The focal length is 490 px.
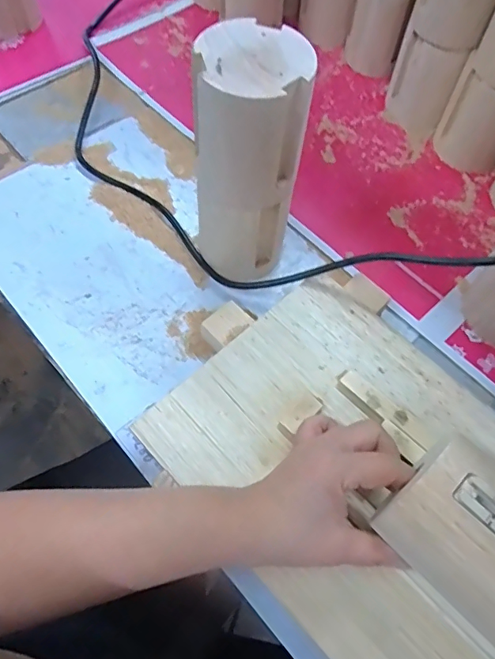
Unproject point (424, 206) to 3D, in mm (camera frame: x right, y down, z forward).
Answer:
(188, -131, 522)

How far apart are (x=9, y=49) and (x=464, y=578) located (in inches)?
29.02

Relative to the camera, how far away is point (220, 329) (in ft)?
1.347

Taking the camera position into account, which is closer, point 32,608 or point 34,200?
point 32,608

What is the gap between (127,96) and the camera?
1.909ft

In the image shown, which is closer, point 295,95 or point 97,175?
point 295,95

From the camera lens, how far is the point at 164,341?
16.99 inches

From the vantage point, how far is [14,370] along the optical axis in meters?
1.137

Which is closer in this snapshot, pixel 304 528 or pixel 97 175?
pixel 304 528

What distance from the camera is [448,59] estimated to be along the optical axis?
50.4 centimetres

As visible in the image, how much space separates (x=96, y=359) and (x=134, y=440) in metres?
0.082

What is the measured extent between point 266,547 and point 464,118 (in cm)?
46.9

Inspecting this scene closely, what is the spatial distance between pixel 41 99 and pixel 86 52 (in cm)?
9.3

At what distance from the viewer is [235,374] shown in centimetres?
38.6

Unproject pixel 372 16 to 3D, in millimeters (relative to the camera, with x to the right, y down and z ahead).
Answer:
(143, -359, 564)

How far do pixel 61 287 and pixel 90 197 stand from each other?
0.371 feet

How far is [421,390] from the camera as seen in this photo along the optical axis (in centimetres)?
38.5

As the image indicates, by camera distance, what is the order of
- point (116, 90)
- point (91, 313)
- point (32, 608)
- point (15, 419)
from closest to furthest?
point (32, 608) → point (91, 313) → point (116, 90) → point (15, 419)

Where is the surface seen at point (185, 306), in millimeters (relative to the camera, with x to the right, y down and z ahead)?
(-57, -21, 449)

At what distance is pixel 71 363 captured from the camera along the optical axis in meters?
0.420

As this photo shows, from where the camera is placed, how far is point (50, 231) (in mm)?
479

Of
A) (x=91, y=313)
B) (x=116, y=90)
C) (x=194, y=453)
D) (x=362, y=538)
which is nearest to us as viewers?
(x=362, y=538)

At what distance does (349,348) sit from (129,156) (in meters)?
0.325
